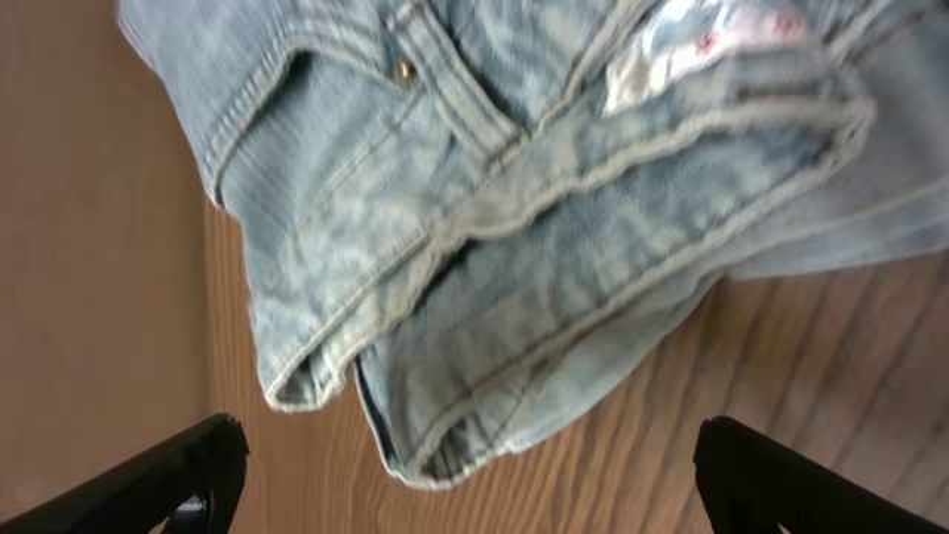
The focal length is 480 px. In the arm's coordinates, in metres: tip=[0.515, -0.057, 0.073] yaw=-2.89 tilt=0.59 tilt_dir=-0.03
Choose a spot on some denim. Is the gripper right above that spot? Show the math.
Denim: pixel (493, 230)
Where the gripper would land: (606, 312)
Offset right in the image ≈ -0.010 m
Offset up in the image ≈ 0.037 m
Image right, in the arm's axes = (cos(yaw), sin(yaw)) = (cos(-2.89), sin(-2.89)) = (-0.969, -0.249)
Image up, in the arm's axes = (-sin(yaw), cos(yaw)) = (0.249, -0.969)
Move = offset right · image right + offset up · image up = -0.010 · (-0.969, -0.249) + 0.037 · (0.249, -0.969) = (0.019, -0.033) m
Goal = tip + move = (0.515, -0.057) + (0.019, -0.033) = (0.534, -0.090) m
Distance to move = √(0.019² + (-0.033)²) = 0.038 m
Lined up (within 0.02 m)? 0.038 ≥ 0.02, so no
